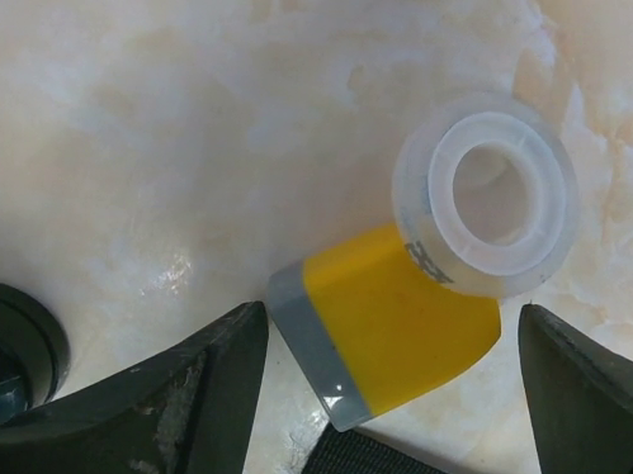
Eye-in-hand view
distance from camera to the yellow tape dispenser at pixel [388, 326], in inches? Number only. -> 5.2
From the camera, how far is pixel [169, 91], in inches? Number only. -> 5.5
Between pixel [322, 15] and pixel [428, 470], what's closest to the camera? -> pixel [322, 15]
Depth of pixel [456, 184] from the viewer, in inches? Number only. -> 5.7
Find the real distance, not the image one, between the yellow tape dispenser at pixel [388, 326] and pixel [322, 15]. Use inches. Number only. -> 3.0
What depth does the camera see pixel [329, 252] at, in inches? Number only. -> 5.5
Depth reading at pixel [151, 281], in inches? Number only. -> 6.0
